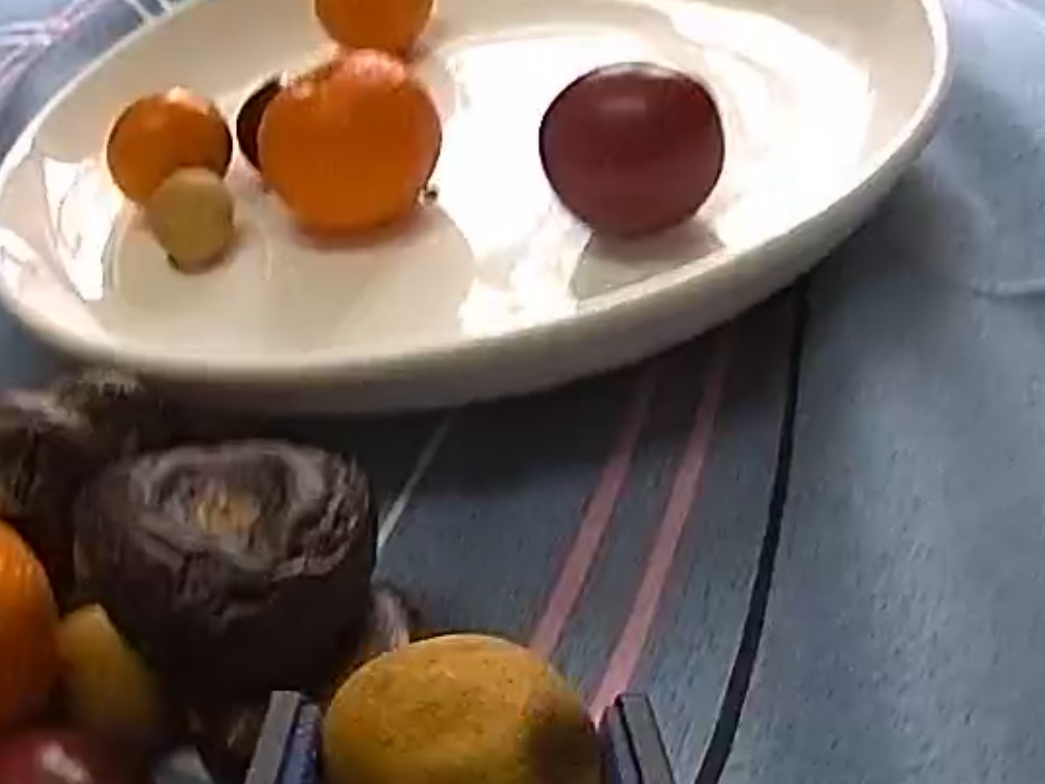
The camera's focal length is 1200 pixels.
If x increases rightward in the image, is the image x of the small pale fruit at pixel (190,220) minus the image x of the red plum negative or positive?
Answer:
negative
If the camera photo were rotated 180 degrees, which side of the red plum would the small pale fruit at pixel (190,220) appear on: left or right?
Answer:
right
